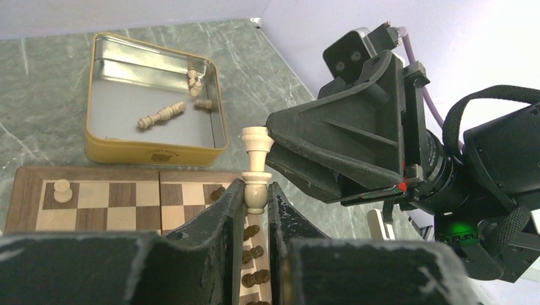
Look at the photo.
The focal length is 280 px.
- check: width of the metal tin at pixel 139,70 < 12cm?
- no
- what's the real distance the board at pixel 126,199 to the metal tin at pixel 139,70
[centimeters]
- about 23.5cm
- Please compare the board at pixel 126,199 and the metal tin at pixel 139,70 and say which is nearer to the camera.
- the board
